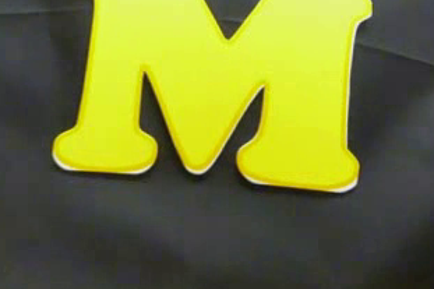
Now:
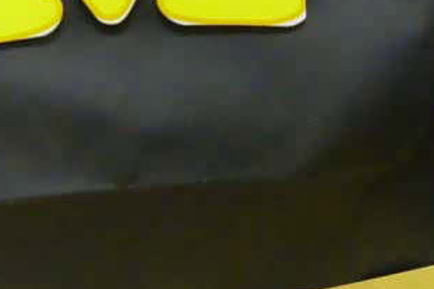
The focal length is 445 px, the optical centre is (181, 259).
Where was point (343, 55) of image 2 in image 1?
[380, 223]
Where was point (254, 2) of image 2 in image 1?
[317, 167]
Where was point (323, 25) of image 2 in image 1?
[369, 191]
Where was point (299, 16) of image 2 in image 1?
[351, 183]
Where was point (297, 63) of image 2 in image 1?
[341, 227]
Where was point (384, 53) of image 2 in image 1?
[415, 213]
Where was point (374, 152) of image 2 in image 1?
out of view
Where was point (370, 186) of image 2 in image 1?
out of view
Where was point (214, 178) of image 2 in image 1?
out of view
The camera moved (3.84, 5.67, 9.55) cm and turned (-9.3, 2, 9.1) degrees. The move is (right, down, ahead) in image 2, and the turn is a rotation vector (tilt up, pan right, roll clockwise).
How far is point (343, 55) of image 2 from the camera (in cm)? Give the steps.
In image 1: (380, 223)
Lens distortion: too large to triangulate
Estimated depth ≈ 37.7 cm
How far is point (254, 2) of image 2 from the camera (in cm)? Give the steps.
In image 1: (317, 167)
Lens distortion: too large to triangulate
Estimated depth ≈ 34.3 cm
